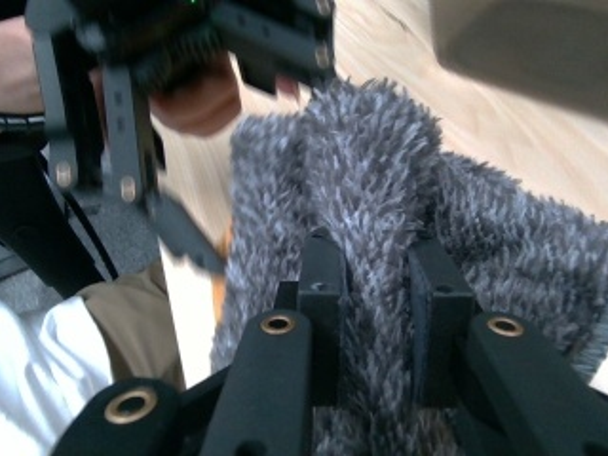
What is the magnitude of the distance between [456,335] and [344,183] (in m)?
0.039

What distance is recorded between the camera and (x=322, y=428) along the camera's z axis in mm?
84

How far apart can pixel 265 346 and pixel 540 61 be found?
344 millimetres

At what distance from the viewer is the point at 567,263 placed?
0.088m

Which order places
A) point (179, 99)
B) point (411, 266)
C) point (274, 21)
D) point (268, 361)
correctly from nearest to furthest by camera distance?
point (268, 361) < point (411, 266) < point (274, 21) < point (179, 99)

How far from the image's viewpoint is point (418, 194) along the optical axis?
3.50 inches

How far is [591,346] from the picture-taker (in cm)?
8.9

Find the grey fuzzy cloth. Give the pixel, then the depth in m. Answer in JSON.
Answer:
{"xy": [418, 190], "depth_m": 0.089}

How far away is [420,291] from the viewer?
0.256 ft

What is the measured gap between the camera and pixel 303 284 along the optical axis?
0.255 ft

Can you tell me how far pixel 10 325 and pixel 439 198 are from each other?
0.379 metres

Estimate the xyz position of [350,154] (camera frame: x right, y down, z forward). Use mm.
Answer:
(10, -16, 90)

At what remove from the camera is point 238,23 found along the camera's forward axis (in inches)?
6.28

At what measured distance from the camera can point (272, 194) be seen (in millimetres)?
105

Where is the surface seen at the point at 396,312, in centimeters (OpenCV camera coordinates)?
(1.9, 1.7, 8.3)

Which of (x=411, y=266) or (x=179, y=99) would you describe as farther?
(x=179, y=99)

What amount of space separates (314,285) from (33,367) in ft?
1.066

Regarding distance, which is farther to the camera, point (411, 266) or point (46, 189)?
point (46, 189)
